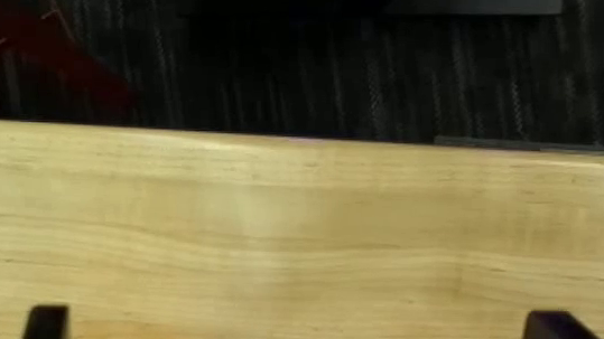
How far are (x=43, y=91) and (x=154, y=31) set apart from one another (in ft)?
0.708

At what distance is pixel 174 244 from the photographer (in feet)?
1.424

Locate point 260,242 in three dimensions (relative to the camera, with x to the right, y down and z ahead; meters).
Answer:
(-0.022, 0.038, 0.433)

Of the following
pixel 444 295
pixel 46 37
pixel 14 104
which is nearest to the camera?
pixel 444 295

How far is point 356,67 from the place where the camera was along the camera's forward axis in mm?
1386

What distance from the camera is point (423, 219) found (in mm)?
432

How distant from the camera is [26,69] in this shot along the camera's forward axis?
138.1cm

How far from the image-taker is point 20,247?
436 millimetres

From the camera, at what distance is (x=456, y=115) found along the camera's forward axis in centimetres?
138.2

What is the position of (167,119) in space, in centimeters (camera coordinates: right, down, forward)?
(-22.7, -8.6, 138.7)

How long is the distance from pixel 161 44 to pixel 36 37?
0.387m

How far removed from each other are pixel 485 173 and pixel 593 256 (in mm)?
65

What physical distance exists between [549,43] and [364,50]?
0.905ft

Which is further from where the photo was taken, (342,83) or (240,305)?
(342,83)

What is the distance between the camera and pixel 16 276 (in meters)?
0.435

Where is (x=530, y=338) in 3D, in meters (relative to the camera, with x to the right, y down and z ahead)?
(0.043, 0.033, 0.166)

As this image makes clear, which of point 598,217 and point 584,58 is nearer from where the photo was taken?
point 598,217

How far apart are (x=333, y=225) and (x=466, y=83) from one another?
993 millimetres

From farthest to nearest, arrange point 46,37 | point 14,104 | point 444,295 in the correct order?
point 14,104 → point 46,37 → point 444,295

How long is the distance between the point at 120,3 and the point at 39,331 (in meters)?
1.318

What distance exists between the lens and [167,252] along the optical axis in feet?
1.424

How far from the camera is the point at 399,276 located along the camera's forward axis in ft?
1.417

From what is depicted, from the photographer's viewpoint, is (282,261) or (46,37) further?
(46,37)
